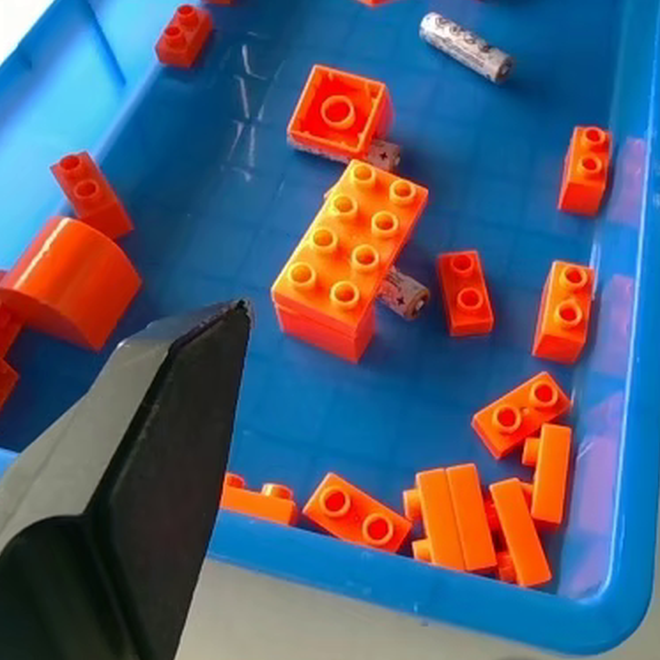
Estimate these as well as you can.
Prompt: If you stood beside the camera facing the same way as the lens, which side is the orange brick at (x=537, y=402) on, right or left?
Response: Right

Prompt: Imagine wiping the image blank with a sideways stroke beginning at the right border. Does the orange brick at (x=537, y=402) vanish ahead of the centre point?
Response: Yes

